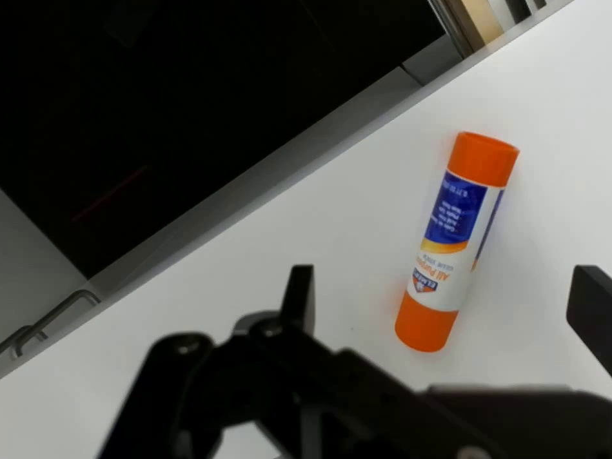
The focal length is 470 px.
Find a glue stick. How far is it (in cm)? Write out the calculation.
Position in the image: (454, 245)
Opposite edges: (417, 350), (489, 137)
Size in pixels = sqrt((489 - 417)**2 + (350 - 137)**2) = 225 px
Real size ~ 10.1 cm
Distance from the camera = focal length * real size / size in pixels = 470 * 10.1 / 225 = 21.1 cm
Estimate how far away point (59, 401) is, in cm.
27.4
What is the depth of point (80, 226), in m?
1.181
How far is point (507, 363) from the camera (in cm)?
24.4
